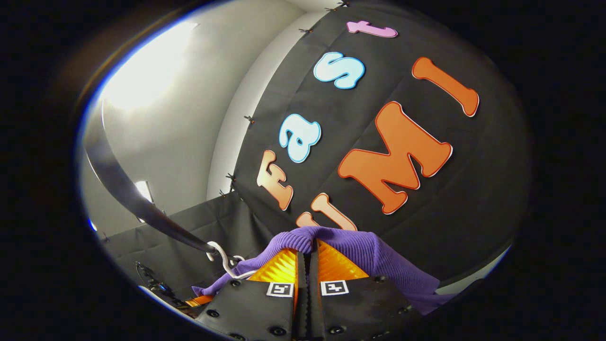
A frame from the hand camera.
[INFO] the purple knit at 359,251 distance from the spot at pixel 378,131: 497 millimeters
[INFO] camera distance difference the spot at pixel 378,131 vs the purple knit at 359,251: 365 millimeters
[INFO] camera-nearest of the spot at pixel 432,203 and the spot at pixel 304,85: the spot at pixel 432,203
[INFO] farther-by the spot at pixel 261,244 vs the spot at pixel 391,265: 812 millimeters
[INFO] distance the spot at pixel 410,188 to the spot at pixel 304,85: 711 millimeters
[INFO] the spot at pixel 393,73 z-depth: 371 millimeters
